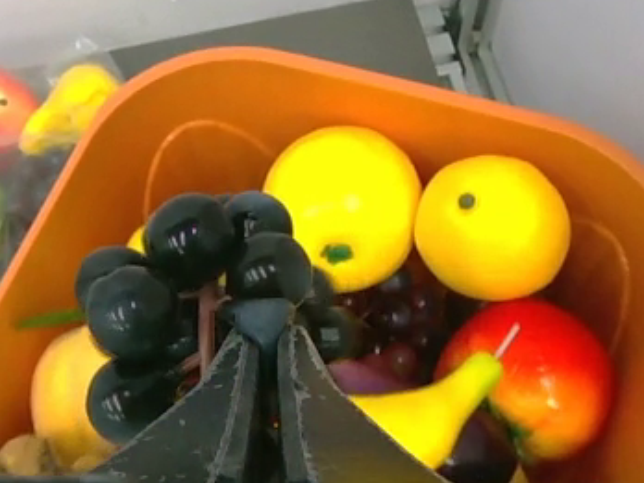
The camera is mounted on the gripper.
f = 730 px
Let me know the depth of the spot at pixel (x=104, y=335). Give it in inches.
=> Measured from the camera, the spot at pixel (x=104, y=335) is 5.6 inches away.
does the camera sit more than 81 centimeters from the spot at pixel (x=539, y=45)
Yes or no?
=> no
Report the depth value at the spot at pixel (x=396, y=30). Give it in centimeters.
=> The depth of the spot at pixel (x=396, y=30) is 55.8 centimeters.
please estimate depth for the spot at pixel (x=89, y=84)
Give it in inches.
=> The spot at pixel (x=89, y=84) lies at roughly 18.9 inches from the camera.
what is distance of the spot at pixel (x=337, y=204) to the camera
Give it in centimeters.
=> From the viewpoint of this photo, the spot at pixel (x=337, y=204) is 32.5 centimeters away.
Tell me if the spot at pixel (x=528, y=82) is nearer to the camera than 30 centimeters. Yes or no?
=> no
